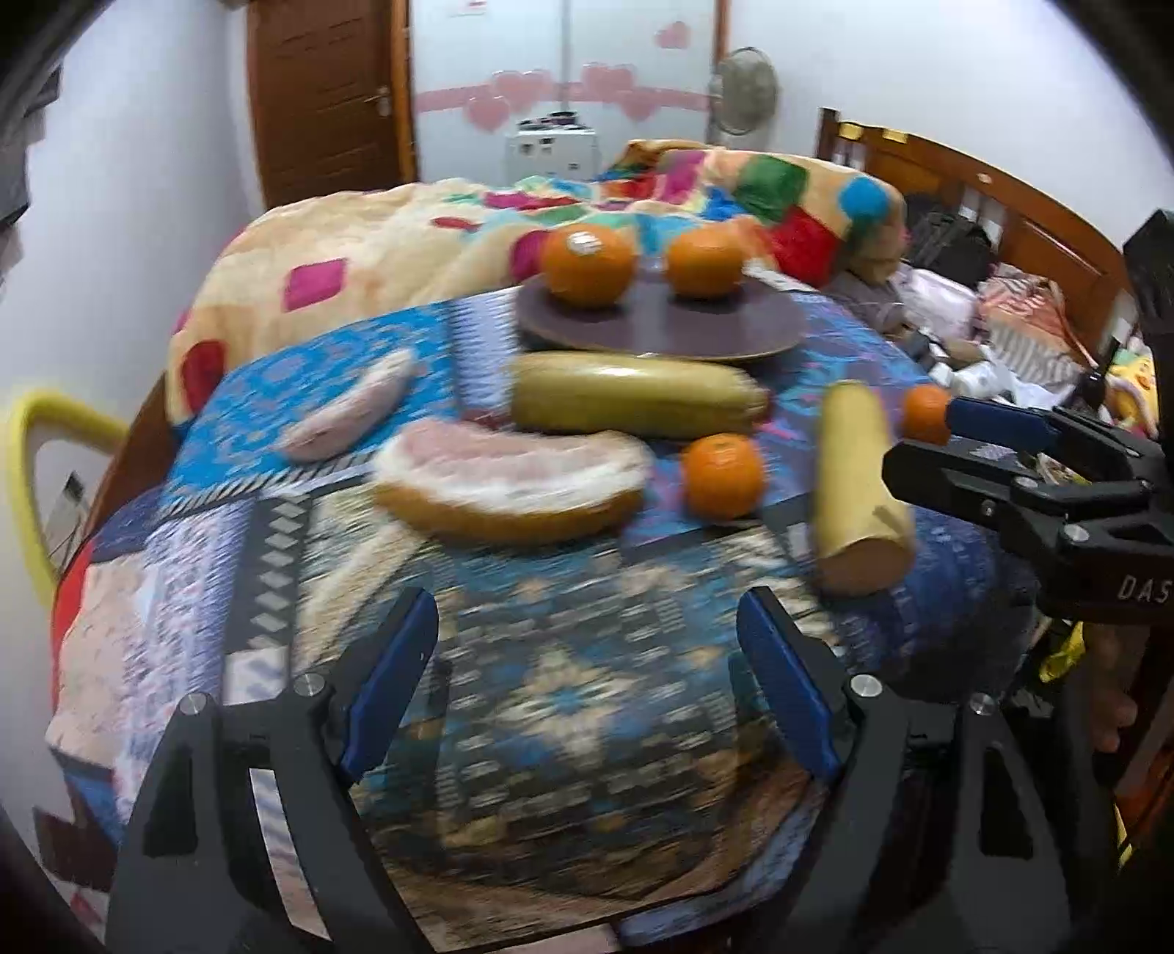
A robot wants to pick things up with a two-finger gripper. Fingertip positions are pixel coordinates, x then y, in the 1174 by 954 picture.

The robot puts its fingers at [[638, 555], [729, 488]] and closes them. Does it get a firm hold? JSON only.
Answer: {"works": false, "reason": "finger_hits_object"}

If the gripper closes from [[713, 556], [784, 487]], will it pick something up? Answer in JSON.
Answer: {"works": false, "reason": "slips"}

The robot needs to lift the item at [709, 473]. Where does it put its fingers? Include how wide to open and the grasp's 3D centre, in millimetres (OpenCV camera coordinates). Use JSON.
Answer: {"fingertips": [[642, 489], [791, 489]], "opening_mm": 61, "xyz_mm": [51, 6, 171]}

